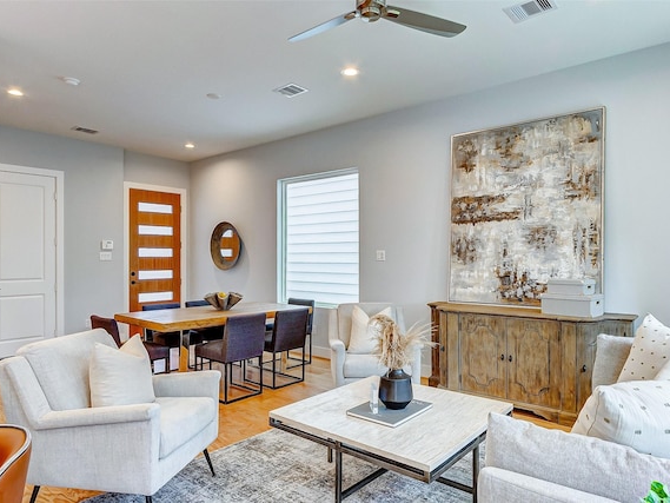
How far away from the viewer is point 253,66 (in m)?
3.59

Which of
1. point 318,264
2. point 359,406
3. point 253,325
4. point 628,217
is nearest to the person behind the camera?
point 359,406

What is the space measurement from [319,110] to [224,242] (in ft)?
9.35

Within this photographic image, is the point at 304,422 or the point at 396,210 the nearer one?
the point at 304,422

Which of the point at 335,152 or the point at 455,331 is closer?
the point at 455,331

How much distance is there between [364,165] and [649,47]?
9.04 ft

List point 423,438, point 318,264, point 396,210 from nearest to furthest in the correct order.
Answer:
point 423,438
point 396,210
point 318,264

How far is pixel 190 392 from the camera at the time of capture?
2.55 m

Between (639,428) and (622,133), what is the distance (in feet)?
9.83

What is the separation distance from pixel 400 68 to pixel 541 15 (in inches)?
44.9

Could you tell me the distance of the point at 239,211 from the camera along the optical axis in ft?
21.2

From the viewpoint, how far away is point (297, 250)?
5829 mm

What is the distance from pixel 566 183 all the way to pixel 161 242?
5.80m

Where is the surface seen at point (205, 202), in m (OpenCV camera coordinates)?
(-2.05, -0.79, 7.02)

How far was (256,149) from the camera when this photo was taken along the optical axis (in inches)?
247

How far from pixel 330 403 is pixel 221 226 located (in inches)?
186

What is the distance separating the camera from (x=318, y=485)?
7.79 ft

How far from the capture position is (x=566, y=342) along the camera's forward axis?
3.20 m

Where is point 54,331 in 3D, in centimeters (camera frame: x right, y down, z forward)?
(-364, 104, 582)

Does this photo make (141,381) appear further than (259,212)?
No

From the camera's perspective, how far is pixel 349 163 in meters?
5.15

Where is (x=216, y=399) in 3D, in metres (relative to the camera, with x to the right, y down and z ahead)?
(-0.67, 0.84, 2.50)

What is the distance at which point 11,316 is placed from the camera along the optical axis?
5.45m
